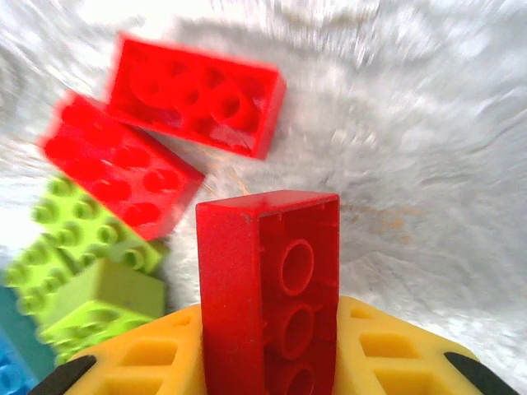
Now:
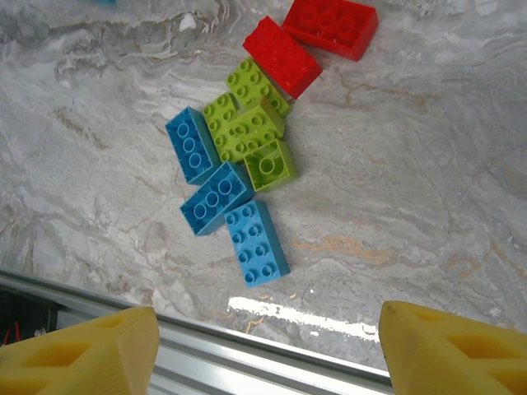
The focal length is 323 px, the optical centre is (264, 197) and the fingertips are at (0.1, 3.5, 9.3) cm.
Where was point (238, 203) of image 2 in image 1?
out of view
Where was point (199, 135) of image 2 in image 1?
[7, 340]
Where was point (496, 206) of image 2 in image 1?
out of view
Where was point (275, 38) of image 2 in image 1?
[99, 138]
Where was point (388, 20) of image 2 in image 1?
[302, 77]
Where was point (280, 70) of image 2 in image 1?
[124, 202]
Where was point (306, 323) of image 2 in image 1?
out of view
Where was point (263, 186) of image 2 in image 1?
out of view
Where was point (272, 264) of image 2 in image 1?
out of view
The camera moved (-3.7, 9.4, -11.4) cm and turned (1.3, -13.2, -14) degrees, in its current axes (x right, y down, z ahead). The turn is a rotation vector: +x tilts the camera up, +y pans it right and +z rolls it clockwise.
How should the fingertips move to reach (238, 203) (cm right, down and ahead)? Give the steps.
In image 1: out of view, so can't triangulate
Estimated depth: about 26.8 cm
Right of the camera = (x - centre x) * depth / focal length = (238 - 264) * 26.8 / 323 = -2.2 cm
Down from the camera = (y - centre y) * depth / focal length = (203 - 197) * 26.8 / 323 = 0.5 cm
Offset = (right, down, depth) - fingertips = (-2.2, 0.5, 26.8) - (0.1, 3.5, 9.3) = (-2.3, -3.0, 17.5) cm
Between the fingers? no
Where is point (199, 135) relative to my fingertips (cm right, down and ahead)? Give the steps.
In image 1: (7, 340)
Lens distortion: small
Corrected for the turn = (7, 340) rotated by (-1.3, 13.2, 14) degrees = (87, 278)
Parallax in y = 278 - 135 = 143 px
Pixels from centre = 278 - 197 = 81 px
Depth = (focal length * move down - pixels from centre * move ahead) / parallax = (323 * 9.4 - 81 * (-11.4)) / 143 = (3036.2 - (-923.4)) / 143 = 3959.6 / 143 = 27.7 cm
Right of the camera = (x - centre x) * depth / focal length = (199 - 264) * 27.7 / 323 = -5.6 cm
Down from the camera = (y - centre y) * depth / focal length = (135 - 197) * 27.7 / 323 = -5.3 cm
Offset = (right, down, depth) - fingertips = (-5.6, -5.3, 27.7) - (0.1, 3.5, 9.3) = (-5.7, -8.8, 18.4) cm
Between the fingers? no
